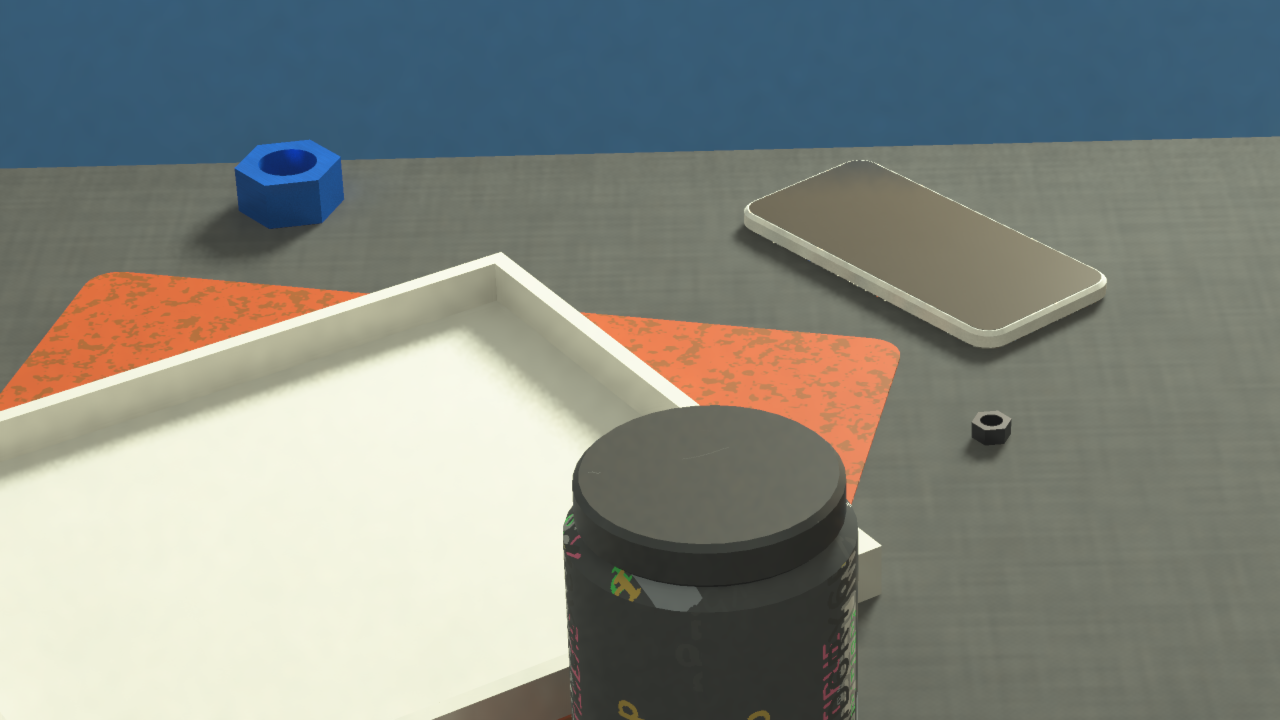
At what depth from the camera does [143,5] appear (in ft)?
5.62

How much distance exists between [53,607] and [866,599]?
278mm

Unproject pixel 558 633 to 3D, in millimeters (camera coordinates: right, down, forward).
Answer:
(-27, 92, 1120)

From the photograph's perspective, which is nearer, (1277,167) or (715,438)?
(715,438)

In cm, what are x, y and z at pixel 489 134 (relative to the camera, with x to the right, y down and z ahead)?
(-7.9, -11.8, 174.9)

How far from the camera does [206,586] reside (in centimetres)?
115.1

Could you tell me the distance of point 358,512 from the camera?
3.901 feet

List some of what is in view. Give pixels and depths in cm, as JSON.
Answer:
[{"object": "jar", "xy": [711, 571], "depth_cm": 96.0}, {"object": "nut", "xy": [289, 184], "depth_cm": 137.7}]

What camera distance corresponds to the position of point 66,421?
1235mm

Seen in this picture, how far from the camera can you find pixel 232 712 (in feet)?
3.57

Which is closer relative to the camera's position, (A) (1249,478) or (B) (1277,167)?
(A) (1249,478)

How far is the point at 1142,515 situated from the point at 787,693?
0.24 m

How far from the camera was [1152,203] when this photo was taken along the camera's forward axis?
138.1 cm

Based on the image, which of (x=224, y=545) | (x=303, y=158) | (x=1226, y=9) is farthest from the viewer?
(x=1226, y=9)

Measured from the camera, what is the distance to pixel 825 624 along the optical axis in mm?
983

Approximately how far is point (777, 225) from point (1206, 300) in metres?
0.18

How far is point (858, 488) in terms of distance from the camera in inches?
47.17

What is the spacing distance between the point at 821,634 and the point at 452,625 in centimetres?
18.5
